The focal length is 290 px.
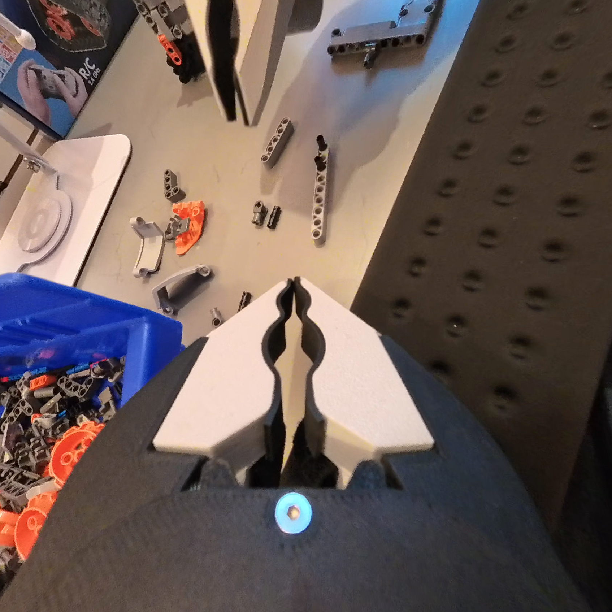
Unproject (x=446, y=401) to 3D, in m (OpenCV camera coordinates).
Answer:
(0.035, 0.024, 0.074)

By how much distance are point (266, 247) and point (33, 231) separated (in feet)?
0.900

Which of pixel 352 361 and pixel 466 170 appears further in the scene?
pixel 466 170

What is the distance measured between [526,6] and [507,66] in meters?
0.039

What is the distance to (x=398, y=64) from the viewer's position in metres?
0.206

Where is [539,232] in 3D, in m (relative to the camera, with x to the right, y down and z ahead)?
(0.099, -0.031, 0.129)

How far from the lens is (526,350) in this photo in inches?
4.63

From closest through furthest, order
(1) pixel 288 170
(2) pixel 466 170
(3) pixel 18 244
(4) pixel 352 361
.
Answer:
1. (4) pixel 352 361
2. (2) pixel 466 170
3. (1) pixel 288 170
4. (3) pixel 18 244

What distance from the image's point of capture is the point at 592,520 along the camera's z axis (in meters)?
0.119

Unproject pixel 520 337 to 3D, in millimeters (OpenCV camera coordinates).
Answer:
(85, 13, 120)

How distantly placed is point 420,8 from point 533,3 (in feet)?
0.239

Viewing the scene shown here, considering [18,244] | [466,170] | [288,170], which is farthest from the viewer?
[18,244]

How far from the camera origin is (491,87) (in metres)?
0.156

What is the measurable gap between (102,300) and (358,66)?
23.5 cm

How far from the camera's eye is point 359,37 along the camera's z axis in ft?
0.707

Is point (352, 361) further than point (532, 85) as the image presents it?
No

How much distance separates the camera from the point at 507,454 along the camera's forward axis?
11.0 centimetres

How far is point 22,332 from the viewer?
15.8 centimetres

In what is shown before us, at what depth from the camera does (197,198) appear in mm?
239

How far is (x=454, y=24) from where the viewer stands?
7.85 inches

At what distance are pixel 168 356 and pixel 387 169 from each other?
17.2 centimetres

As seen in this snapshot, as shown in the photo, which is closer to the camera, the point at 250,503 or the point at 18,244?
the point at 250,503

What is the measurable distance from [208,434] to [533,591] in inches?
2.36
